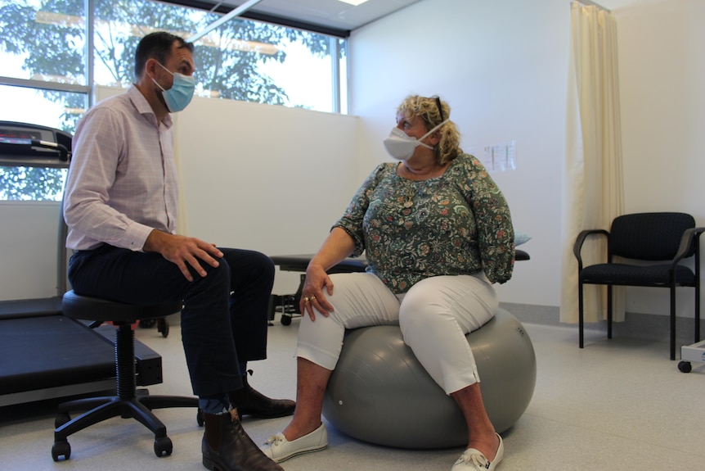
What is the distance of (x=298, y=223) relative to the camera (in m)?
5.91

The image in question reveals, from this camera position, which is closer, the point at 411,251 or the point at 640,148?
the point at 411,251

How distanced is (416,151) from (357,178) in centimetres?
419

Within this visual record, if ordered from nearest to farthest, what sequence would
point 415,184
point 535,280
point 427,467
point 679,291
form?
1. point 427,467
2. point 415,184
3. point 679,291
4. point 535,280

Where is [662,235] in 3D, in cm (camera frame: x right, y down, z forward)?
(191, 0, 365)

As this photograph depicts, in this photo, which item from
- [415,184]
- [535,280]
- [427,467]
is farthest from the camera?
[535,280]

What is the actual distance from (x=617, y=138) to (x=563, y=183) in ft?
1.56

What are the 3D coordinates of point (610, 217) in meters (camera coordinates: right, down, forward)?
(1.71, -0.12, 3.92)

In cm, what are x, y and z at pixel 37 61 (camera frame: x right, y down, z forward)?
(-257, -142, 484)

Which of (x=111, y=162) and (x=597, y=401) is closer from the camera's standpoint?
(x=111, y=162)

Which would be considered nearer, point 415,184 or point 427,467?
point 427,467

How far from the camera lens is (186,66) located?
2.10 metres

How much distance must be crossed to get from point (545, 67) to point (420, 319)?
11.0ft

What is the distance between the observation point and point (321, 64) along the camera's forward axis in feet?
21.1

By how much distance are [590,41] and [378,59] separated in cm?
268

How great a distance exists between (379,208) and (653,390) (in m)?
1.57

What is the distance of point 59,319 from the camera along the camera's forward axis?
3314mm

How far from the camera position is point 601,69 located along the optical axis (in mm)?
3902

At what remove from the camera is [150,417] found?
1.97m

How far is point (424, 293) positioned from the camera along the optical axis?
1.85 m

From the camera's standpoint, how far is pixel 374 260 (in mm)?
2188

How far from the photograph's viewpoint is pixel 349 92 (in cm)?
654
